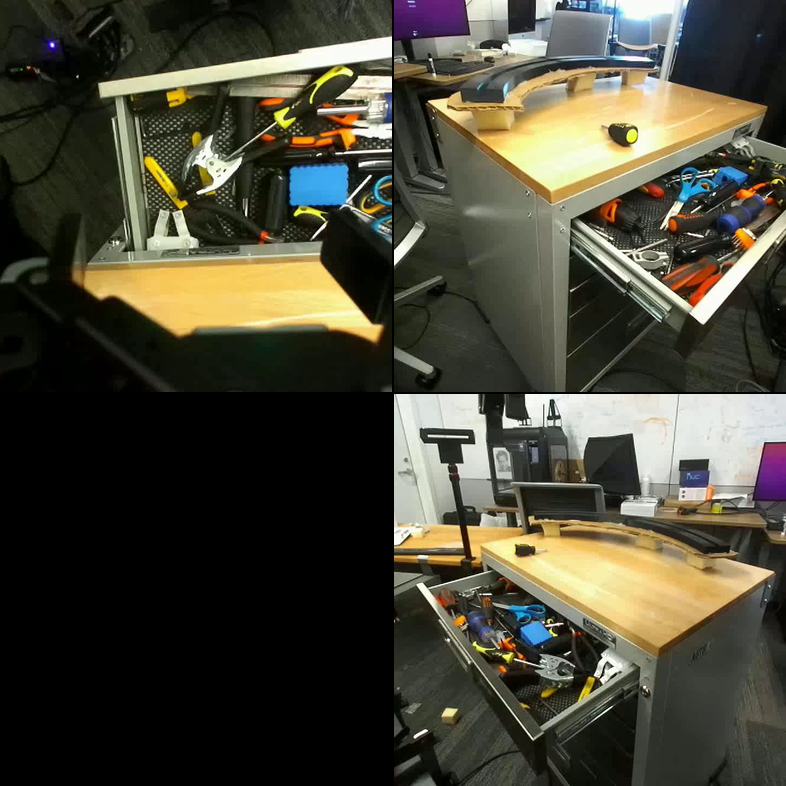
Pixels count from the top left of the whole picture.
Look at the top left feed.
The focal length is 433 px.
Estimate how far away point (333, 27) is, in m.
1.27
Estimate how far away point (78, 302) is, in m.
0.10
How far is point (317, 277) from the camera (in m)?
0.44
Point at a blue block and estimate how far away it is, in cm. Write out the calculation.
Pixel: (318, 184)
Endpoints: (318, 164), (319, 205)
Size in pixels = sqrt((319 - 318)**2 + (205 - 164)**2) = 41 px
Actual size ~ 4.8 cm
Distance = focal length * actual size / size in pixels = 433 * 4.8 / 41 = 50.7 cm
